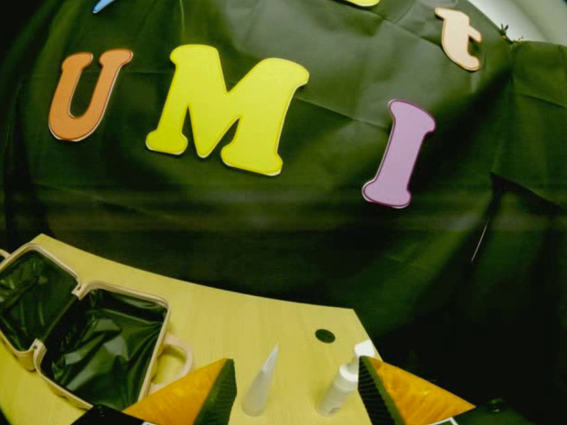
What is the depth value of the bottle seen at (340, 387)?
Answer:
39.3 cm.
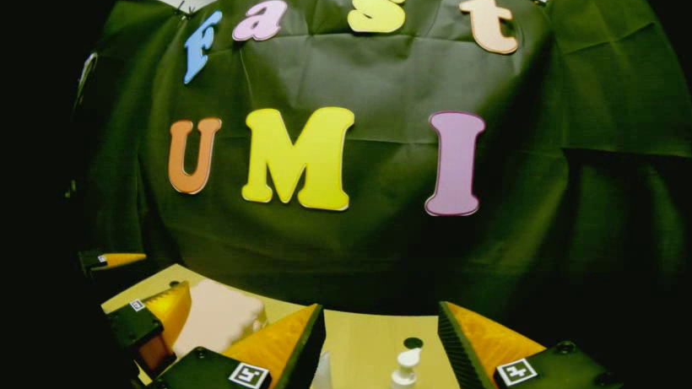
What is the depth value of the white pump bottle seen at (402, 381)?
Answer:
34.9 cm.
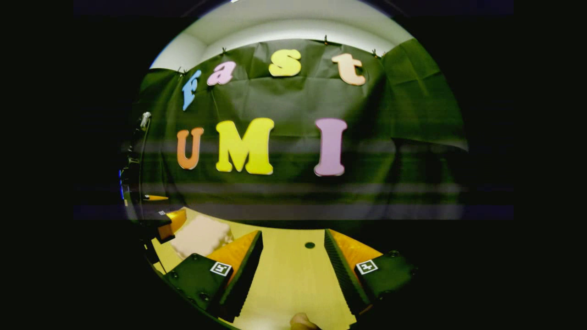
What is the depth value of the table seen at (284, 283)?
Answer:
43.9 cm.
